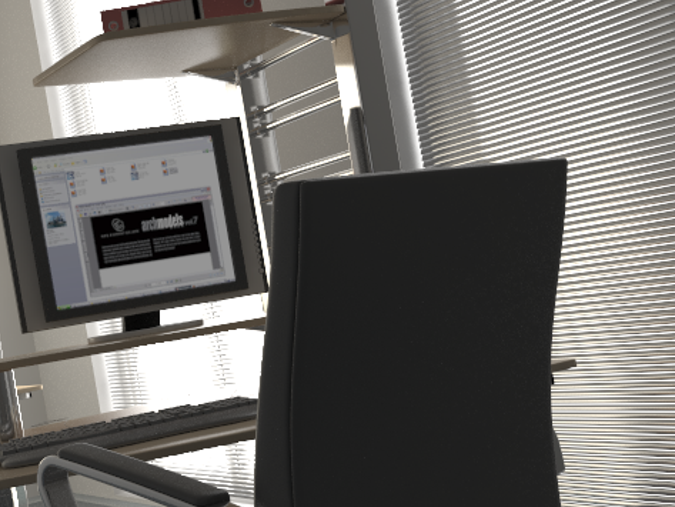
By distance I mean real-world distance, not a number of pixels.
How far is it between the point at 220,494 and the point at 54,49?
519 centimetres

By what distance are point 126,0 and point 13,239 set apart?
328 centimetres

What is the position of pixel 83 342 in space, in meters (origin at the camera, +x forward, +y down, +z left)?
(6.31, 0.45, 1.28)

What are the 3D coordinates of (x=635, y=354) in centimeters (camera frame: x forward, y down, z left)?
(329, 26, -77)

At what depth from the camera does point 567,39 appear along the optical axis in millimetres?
3355

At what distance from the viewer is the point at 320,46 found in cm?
420

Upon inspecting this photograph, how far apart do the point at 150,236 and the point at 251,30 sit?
0.46m

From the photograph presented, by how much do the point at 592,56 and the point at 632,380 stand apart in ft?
2.76

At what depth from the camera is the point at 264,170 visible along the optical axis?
296 cm

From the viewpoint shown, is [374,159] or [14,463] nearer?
[14,463]

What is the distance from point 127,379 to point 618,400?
323 centimetres

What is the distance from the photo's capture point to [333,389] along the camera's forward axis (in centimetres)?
136

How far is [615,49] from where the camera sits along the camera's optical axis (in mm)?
3229

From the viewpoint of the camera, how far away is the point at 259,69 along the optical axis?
2925 millimetres

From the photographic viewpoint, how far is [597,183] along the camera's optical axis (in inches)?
131

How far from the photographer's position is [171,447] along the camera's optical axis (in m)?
1.88

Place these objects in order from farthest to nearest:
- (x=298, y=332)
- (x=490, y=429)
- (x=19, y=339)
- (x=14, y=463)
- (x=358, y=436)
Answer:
(x=19, y=339) > (x=14, y=463) > (x=490, y=429) > (x=358, y=436) > (x=298, y=332)

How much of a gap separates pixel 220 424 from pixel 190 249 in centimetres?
63

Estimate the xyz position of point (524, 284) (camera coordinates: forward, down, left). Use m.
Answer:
(1.60, 0.04, -0.23)

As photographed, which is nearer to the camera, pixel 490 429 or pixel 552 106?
pixel 490 429

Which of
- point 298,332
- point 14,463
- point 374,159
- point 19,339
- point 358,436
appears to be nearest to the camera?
point 298,332

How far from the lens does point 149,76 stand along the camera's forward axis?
2.87 metres

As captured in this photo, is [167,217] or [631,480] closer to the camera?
[167,217]
